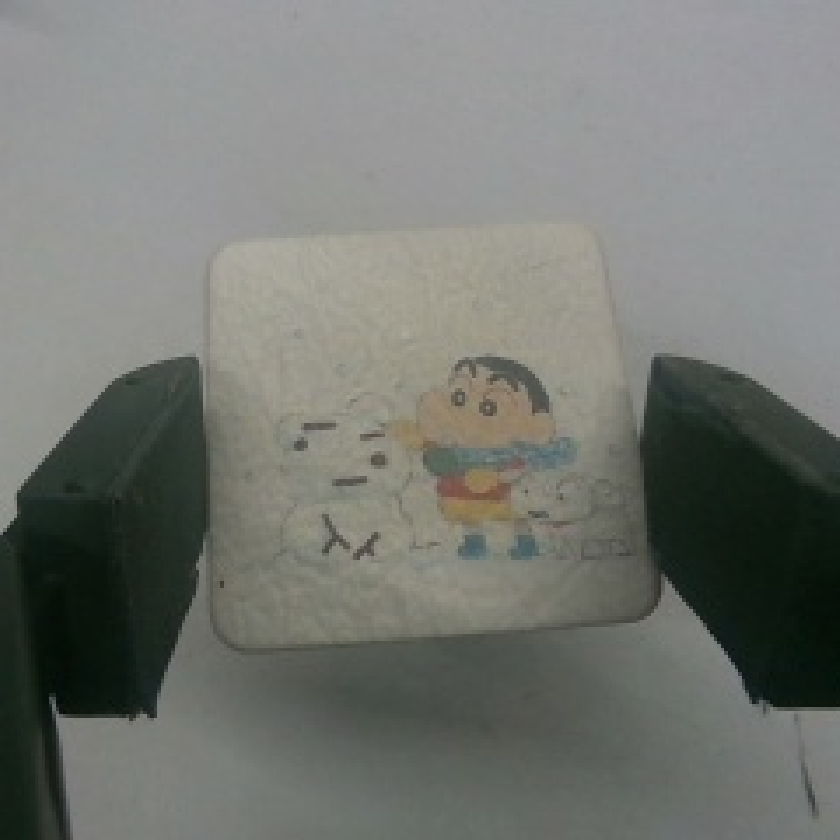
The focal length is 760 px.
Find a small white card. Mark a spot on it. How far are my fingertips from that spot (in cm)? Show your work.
Where the fingertips would meet: pixel (429, 463), depth ≈ 11.2 cm
Small white card: pixel (425, 432), depth ≈ 8.9 cm
Forward = object depth − fingertip depth = 8.9 − 11.2 = -2.3 cm
Right of the fingertips ≈ -0.2 cm
Down from the fingertips ≈ -0.5 cm
Straight-line distance = √(forward² + right² + down²) = √((-2.3)² + (-0.2)² + (-0.5)²) = 2.4 cm
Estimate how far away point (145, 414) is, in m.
0.080
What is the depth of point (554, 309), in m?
0.094
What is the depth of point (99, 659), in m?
0.068
